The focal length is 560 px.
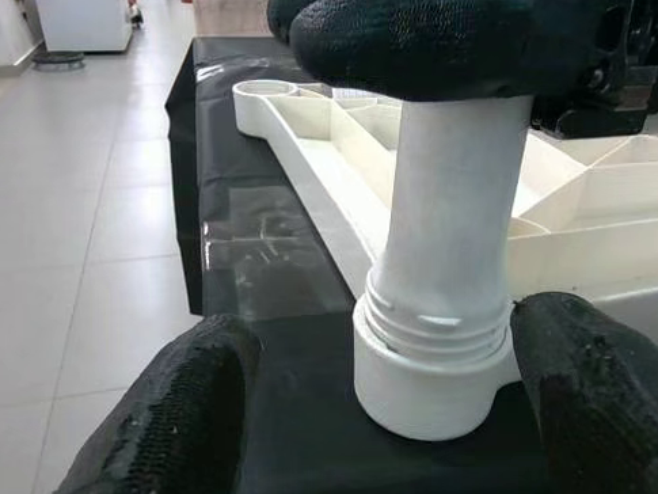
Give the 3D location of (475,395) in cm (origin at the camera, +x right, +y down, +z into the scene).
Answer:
(4.8, 4.8, 17.4)

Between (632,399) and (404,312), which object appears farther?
(404,312)

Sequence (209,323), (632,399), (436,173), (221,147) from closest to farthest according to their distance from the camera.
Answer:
(632,399) < (209,323) < (436,173) < (221,147)

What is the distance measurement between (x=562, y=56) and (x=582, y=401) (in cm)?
6.9

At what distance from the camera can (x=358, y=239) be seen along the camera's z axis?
255 mm

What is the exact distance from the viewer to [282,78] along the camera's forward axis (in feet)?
2.106

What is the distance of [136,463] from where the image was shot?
0.199 ft

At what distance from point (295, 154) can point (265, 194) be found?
36mm

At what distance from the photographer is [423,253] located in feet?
0.512

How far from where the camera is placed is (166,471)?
62mm

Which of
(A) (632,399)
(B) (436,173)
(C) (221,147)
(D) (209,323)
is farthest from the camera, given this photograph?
(C) (221,147)

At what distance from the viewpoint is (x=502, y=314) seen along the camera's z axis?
16.6 centimetres

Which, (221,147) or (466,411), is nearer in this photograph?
(466,411)

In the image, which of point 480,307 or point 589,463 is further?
point 480,307

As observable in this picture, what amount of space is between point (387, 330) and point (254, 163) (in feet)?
0.898

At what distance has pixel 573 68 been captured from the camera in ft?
0.360

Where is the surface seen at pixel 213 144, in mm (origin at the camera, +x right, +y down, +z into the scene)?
(-96, -85, 461)

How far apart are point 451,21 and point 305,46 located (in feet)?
0.083

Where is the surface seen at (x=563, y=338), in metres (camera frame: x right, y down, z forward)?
(0.034, 0.013, 0.077)

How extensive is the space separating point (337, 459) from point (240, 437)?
0.359 feet

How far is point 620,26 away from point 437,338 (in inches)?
3.72

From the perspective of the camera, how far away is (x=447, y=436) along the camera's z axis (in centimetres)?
18.2

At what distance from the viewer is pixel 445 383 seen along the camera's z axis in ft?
0.553
